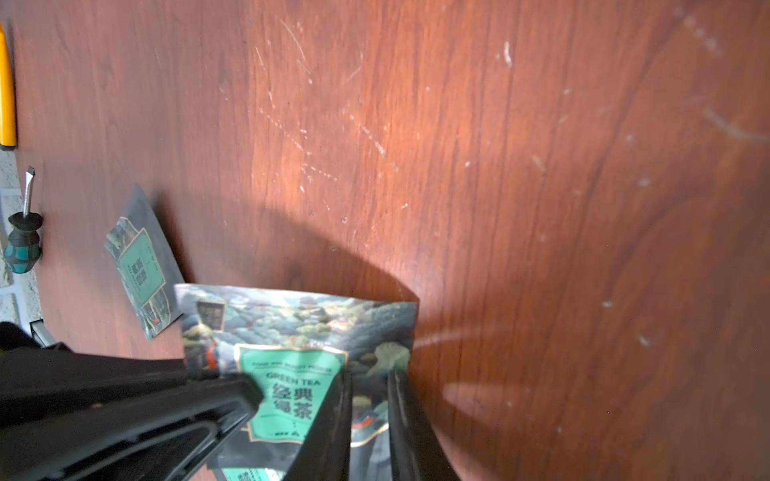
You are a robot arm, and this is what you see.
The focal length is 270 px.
If the end effector travels 20 centimetres straight along where it's pointed, does it stop short of the green tea bag at (x=137, y=247)? Nope
Q: in the tool frame, how should the end effector translate to align with the green tea bag at (x=137, y=247)? Round it. Write numbers in words. Sixteen centimetres to the left; zero centimetres up
